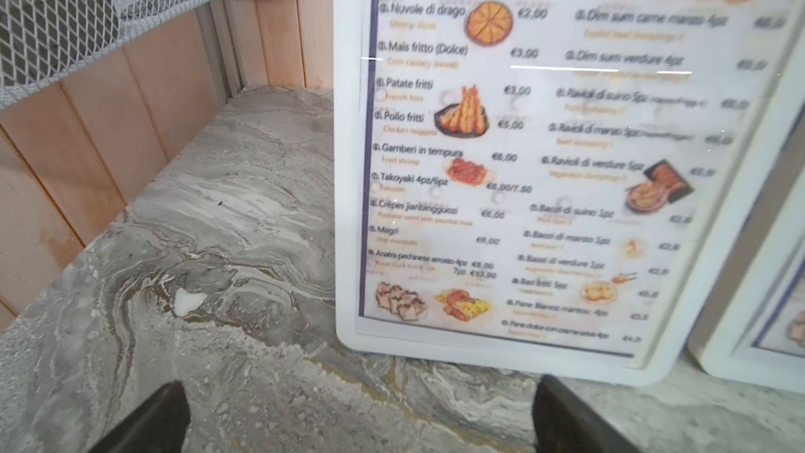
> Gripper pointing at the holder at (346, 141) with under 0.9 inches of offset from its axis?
no
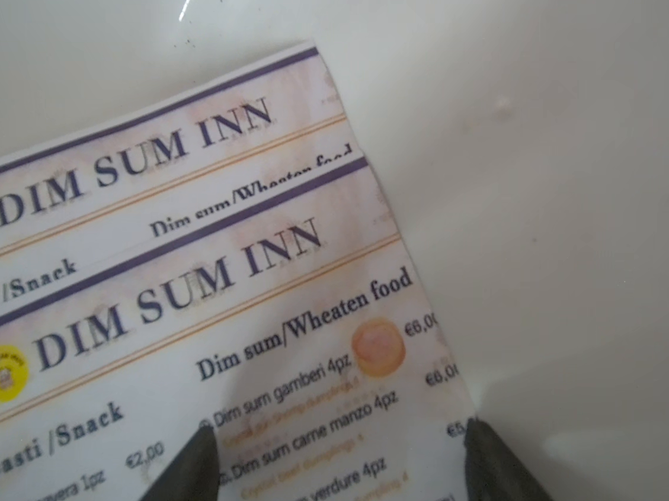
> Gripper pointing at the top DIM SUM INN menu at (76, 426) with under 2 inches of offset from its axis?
no
